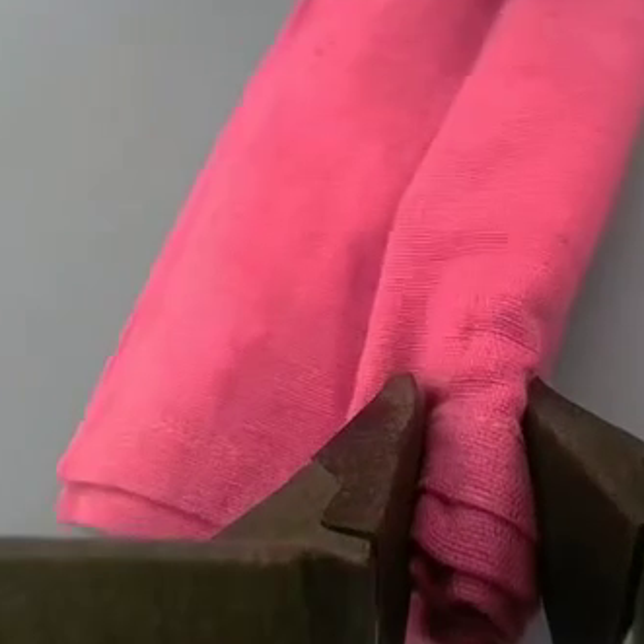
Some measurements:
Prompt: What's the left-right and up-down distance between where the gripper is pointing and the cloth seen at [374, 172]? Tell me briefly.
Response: Jog 1.7 cm left and 3.5 cm up.

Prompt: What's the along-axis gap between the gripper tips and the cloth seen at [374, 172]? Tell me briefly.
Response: 5.0 cm in the pointing direction.

